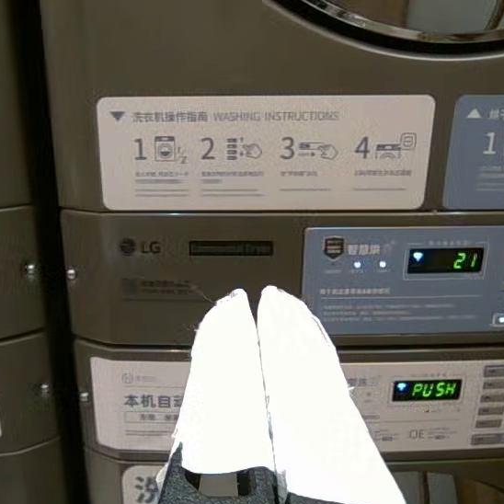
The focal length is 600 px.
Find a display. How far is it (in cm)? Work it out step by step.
Location: (445, 261)
Edge pixels: (407, 261), (483, 260)
Span in the image = √((483 − 407)² + (261 − 260)²) = 76 px
True span ≈ 7.0 cm
Distance = focal length × true span ÷ span in the image = 600 × 7.0 ÷ 76 = 55.3 cm
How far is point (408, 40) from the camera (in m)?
0.472
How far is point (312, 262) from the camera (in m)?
0.536
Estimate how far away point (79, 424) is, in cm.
69.3
